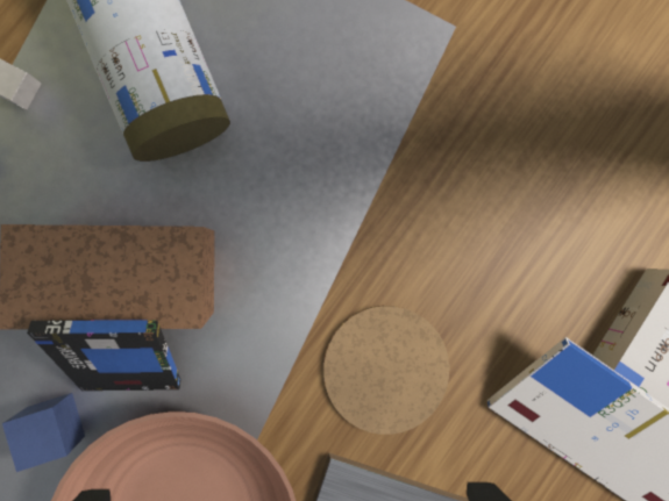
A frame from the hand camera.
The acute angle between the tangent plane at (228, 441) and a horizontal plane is 43°.
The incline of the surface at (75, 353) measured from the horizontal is 56°.
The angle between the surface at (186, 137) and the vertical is 0°.
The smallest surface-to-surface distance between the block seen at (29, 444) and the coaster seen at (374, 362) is 171 mm.
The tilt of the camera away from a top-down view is 8°.
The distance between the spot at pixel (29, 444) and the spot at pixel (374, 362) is 232 mm.
